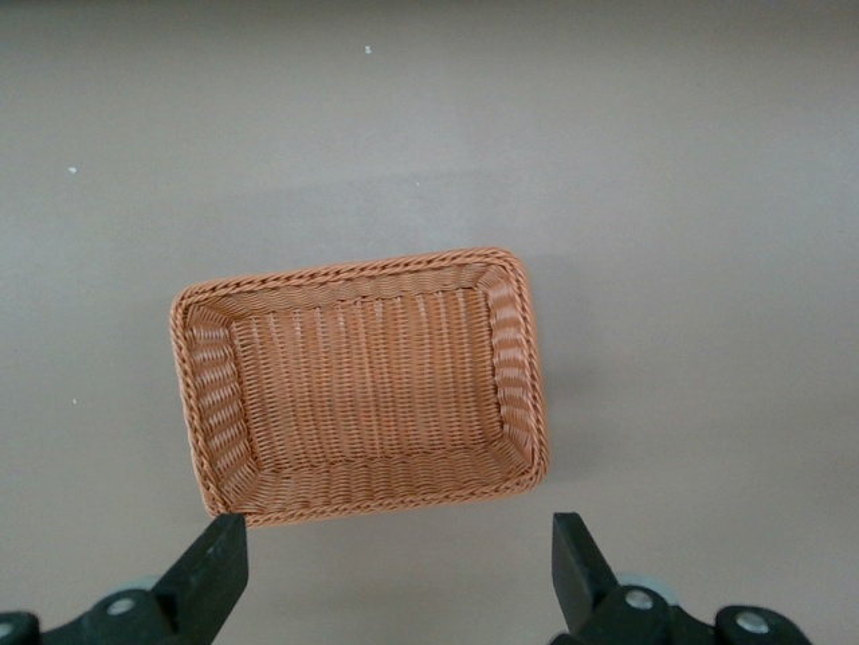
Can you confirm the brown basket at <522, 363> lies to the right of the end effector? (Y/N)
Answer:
Y
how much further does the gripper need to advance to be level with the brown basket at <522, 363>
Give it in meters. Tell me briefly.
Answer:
Roughly 0.340 meters ahead of the tips.
